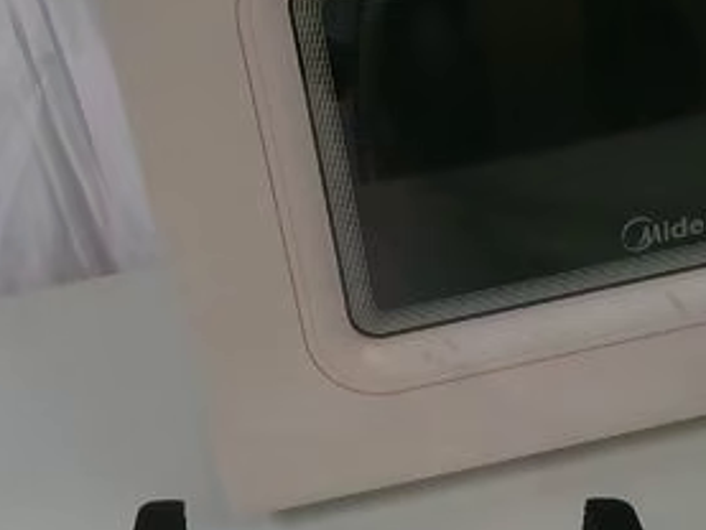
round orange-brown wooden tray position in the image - not found
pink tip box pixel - no pink tip box in view
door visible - yes
